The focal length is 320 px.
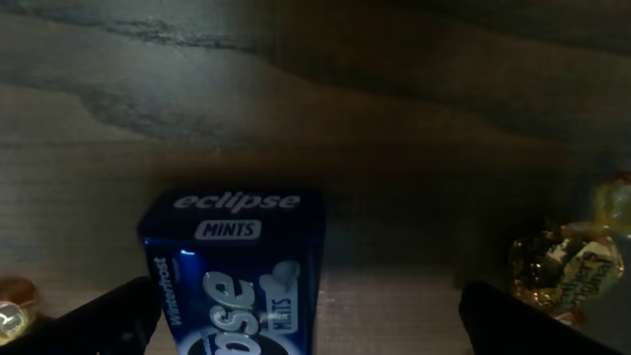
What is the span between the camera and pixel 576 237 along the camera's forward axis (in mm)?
81

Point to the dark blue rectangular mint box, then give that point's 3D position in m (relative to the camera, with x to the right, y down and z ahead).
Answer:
(237,266), at (-0.016, 0.018, 0.068)

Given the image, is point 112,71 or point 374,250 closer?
point 112,71

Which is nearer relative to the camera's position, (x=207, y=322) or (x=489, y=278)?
(x=207, y=322)

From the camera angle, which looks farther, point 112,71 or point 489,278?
point 489,278

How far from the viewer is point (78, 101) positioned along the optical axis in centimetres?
7.3

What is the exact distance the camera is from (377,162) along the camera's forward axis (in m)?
0.082

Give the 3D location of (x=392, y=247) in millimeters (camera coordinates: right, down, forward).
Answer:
(23, 19, 95)

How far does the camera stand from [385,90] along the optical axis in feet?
0.242

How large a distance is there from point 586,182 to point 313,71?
79mm

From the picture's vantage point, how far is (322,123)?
0.077 metres

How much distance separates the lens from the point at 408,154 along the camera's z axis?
0.266 ft

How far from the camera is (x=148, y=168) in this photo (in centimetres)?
8.1

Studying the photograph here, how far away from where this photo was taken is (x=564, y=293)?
0.272 ft

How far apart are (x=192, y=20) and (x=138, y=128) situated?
0.094 feet

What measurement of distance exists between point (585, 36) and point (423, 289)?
78mm

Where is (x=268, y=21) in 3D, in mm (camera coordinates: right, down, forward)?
(-9, -33, 67)

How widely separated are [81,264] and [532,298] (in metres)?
0.130
